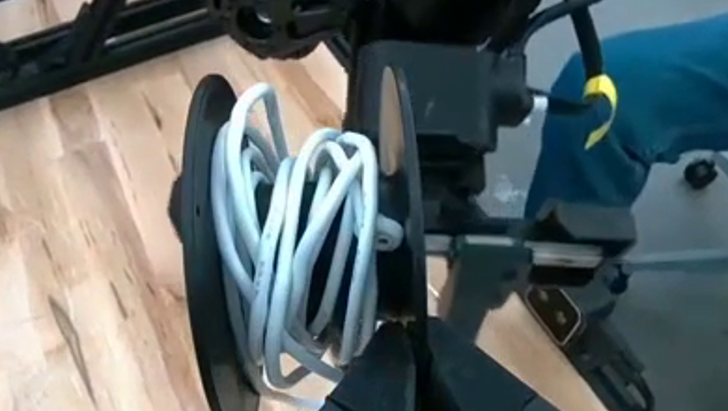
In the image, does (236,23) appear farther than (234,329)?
Yes

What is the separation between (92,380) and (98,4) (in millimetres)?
340

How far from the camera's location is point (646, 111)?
63.6 centimetres

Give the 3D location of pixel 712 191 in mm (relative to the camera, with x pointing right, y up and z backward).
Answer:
(806, 31, -1401)

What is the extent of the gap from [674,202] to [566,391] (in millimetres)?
1165

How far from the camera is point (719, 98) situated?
619mm

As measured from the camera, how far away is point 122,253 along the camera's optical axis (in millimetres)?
464

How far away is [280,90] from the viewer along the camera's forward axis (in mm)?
574

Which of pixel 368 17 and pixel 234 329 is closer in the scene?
pixel 234 329

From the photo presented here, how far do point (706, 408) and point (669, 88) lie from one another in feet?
2.45

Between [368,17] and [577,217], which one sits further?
[368,17]

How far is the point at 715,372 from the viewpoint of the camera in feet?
3.70

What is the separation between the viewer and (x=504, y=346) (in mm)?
406

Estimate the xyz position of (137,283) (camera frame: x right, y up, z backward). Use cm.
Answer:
(-17.0, -5.8, -44.7)

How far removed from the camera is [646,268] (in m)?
1.21

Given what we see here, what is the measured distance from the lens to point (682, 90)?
2.052ft

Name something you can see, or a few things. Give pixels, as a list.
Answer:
- black spool (202, 258)

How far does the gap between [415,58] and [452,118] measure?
2.4 cm
